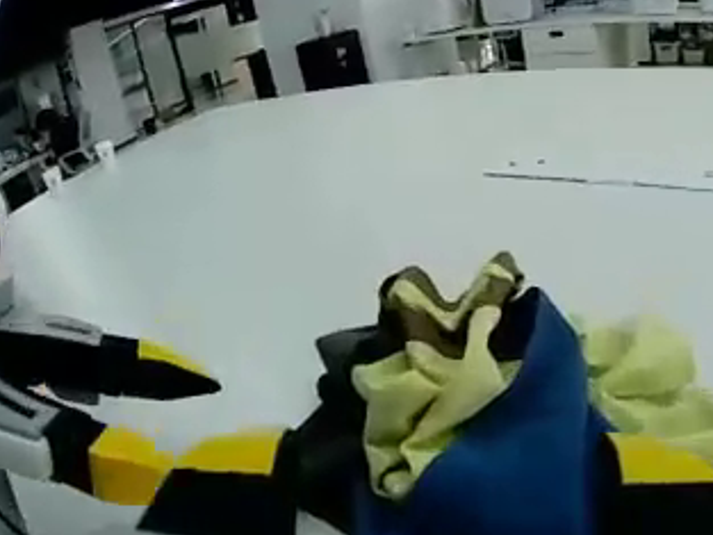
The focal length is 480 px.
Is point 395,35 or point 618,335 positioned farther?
point 395,35

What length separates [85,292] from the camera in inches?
22.11

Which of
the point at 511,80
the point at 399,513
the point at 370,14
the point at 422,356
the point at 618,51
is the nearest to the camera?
the point at 399,513

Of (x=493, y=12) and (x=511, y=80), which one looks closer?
(x=511, y=80)

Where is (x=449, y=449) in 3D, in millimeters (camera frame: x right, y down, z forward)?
(35, 74, 180)

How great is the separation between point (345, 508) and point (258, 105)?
157.4cm

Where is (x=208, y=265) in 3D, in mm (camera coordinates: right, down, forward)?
(-168, 0, 527)

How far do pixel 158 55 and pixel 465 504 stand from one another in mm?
7214

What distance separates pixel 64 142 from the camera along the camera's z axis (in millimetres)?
3972

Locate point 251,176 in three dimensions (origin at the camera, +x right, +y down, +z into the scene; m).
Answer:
(-0.182, -0.152, 0.801)

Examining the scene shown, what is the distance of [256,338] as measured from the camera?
380 millimetres

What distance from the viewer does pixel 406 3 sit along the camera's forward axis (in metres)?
2.763

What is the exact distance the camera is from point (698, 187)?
0.374 metres

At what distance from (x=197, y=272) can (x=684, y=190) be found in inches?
20.42

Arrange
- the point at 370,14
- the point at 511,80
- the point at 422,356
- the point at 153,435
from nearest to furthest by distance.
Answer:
1. the point at 422,356
2. the point at 153,435
3. the point at 511,80
4. the point at 370,14

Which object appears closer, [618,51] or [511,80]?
[511,80]

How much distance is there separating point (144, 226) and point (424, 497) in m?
0.682

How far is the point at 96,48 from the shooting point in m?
5.363

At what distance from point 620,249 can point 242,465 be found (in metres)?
0.342

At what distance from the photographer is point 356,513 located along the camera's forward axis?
195 millimetres

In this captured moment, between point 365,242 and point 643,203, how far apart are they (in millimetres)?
271

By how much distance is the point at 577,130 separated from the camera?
58.7 centimetres

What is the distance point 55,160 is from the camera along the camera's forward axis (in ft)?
13.009
